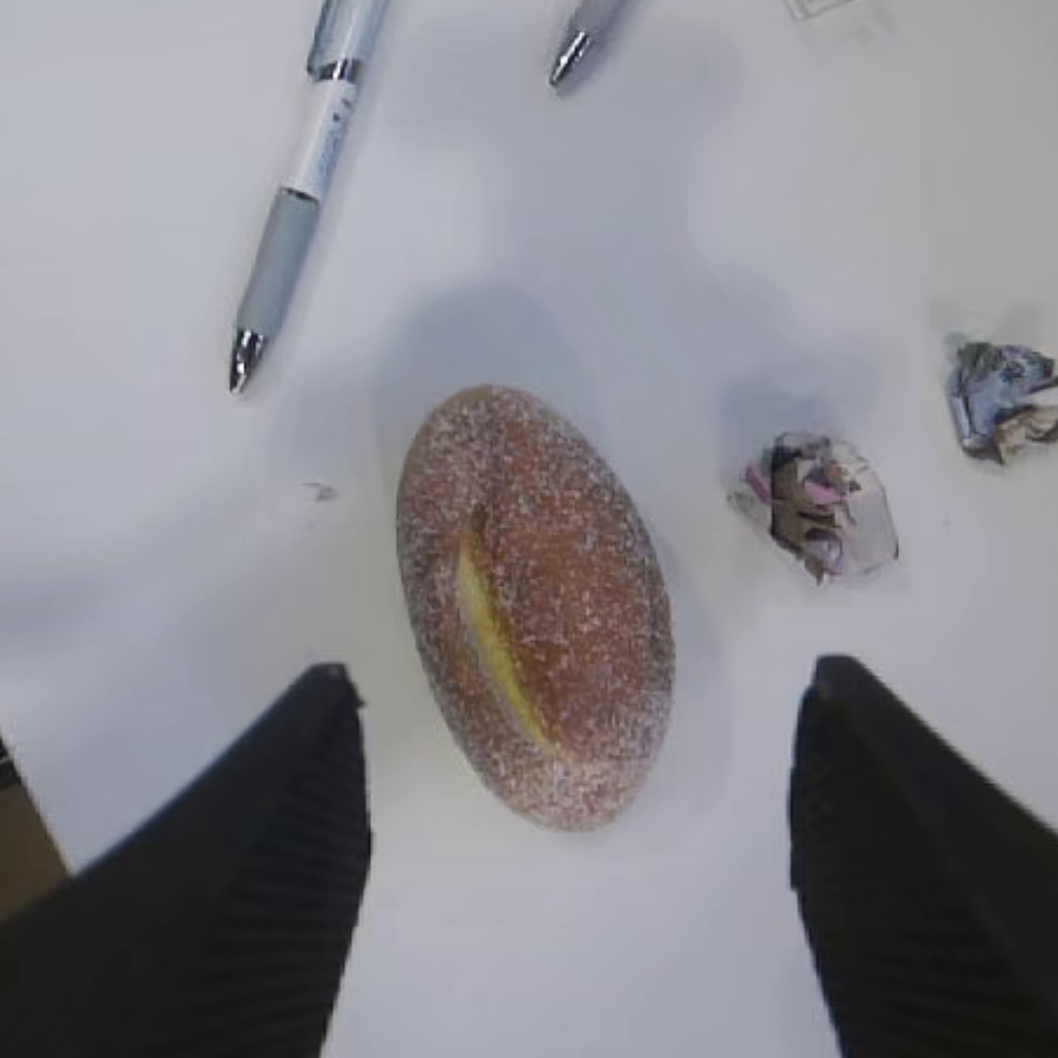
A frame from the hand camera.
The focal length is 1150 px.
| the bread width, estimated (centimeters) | 5.8 |
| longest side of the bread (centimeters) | 11.3 |
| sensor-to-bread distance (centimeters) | 26.1 |
